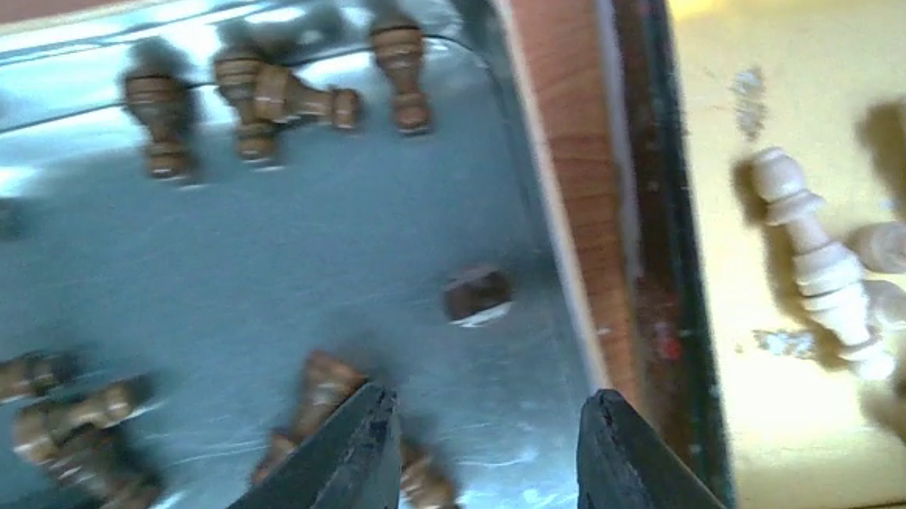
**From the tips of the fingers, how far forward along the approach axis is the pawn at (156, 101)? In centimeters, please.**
Approx. 8.8 cm.

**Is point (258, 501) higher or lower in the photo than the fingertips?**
In the photo, point (258, 501) appears lower than the fingertips.

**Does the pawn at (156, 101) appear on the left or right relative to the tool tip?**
From what I can see, left.

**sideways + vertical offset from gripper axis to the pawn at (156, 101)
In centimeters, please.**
It's 9.2 cm to the left and 2.2 cm up in the gripper's frame.

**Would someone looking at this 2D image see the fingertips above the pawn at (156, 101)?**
No.

